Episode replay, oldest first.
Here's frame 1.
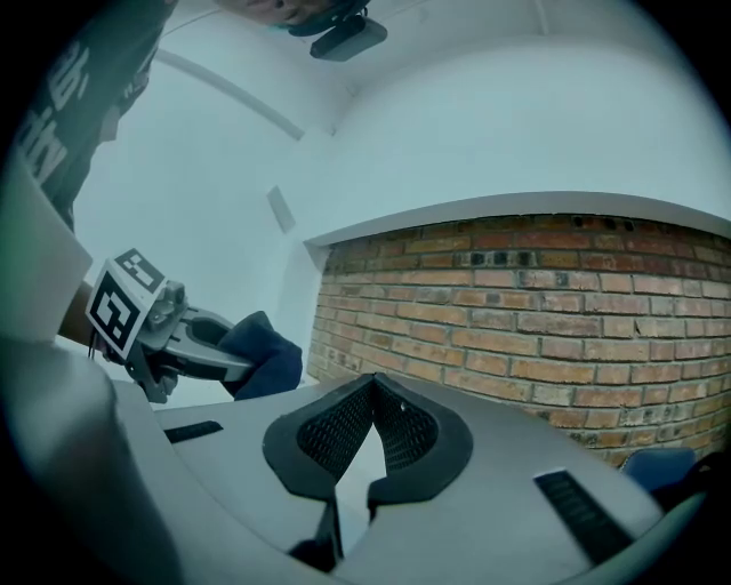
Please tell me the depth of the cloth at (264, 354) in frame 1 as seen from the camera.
From the lens, the cloth at (264, 354) in frame 1 is about 0.172 m away.
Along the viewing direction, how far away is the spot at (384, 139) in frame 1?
The spot at (384, 139) in frame 1 lies at roughly 0.626 m from the camera.
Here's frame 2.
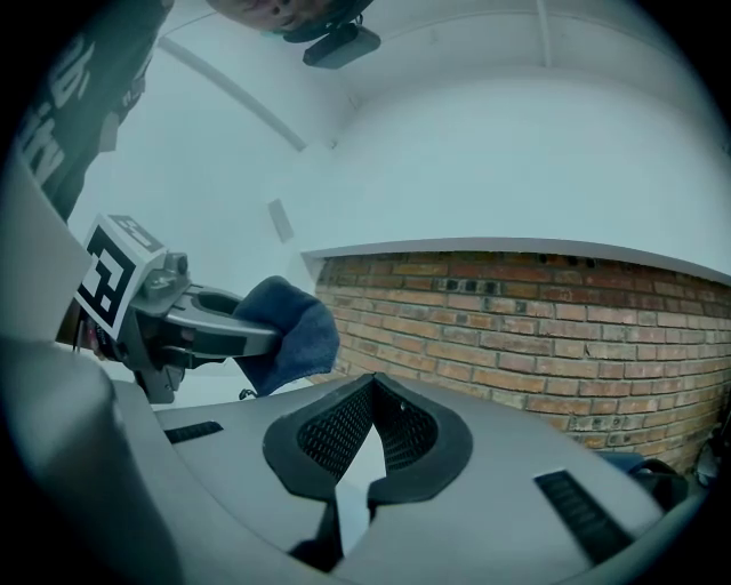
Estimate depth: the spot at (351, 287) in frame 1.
The spot at (351, 287) in frame 1 appears at a camera distance of 0.757 m.
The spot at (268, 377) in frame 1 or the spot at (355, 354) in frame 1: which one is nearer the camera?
Comparing the spot at (268, 377) in frame 1 and the spot at (355, 354) in frame 1, the smaller distance from the camera belongs to the spot at (268, 377) in frame 1.
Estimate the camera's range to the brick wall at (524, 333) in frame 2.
The z-distance from the camera to the brick wall at (524, 333) in frame 2 is 0.423 m.
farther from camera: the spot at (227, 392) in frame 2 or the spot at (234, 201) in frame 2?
Of the spot at (227, 392) in frame 2 and the spot at (234, 201) in frame 2, the one farther from the camera is the spot at (234, 201) in frame 2.
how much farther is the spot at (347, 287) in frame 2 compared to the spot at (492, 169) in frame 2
The additional distance from the camera to the spot at (347, 287) in frame 2, beyond the spot at (492, 169) in frame 2, is 0.405 m.
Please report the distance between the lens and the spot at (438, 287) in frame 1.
The distance from the camera to the spot at (438, 287) in frame 1 is 0.522 m.
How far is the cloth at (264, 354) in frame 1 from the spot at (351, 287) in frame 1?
The distance separating the cloth at (264, 354) in frame 1 and the spot at (351, 287) in frame 1 is roughly 0.593 m.
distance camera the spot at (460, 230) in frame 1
By my estimate, the spot at (460, 230) in frame 1 is 0.509 m from the camera.
